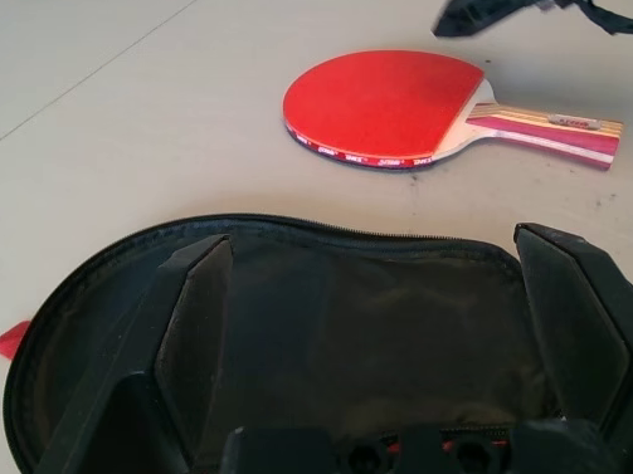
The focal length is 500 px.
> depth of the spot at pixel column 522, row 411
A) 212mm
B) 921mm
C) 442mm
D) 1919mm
A
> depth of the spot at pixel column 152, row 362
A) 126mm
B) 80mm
B
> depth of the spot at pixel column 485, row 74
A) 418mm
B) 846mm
A
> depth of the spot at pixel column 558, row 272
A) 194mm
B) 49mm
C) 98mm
C
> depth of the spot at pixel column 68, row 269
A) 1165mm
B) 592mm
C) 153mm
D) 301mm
D
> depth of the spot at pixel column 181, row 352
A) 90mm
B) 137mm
A
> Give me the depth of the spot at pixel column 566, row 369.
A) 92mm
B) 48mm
A
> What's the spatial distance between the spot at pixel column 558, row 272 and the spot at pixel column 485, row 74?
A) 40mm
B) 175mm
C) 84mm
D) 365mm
D
